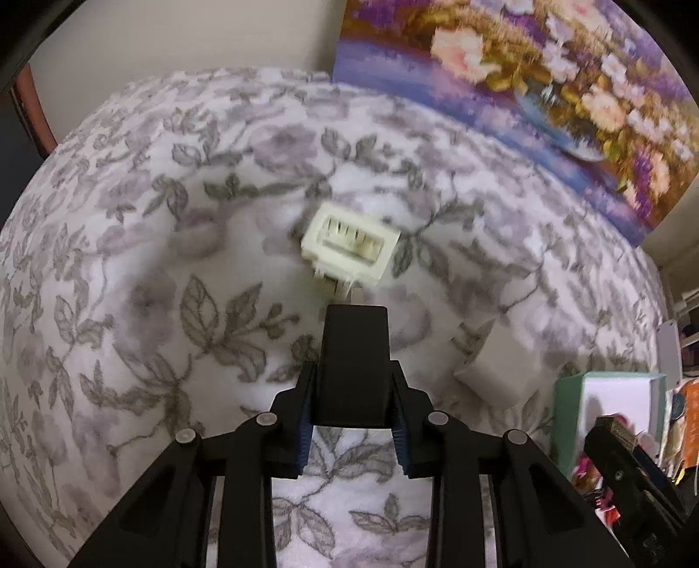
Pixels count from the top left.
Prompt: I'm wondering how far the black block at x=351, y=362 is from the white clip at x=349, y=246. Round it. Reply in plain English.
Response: 0.08 metres

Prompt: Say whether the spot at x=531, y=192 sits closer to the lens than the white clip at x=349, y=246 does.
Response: No

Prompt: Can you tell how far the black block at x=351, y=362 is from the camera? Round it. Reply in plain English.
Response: The camera is 0.10 metres from the black block at x=351, y=362.

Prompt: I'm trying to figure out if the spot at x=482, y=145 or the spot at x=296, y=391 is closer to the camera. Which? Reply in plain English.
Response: The spot at x=296, y=391 is nearer.

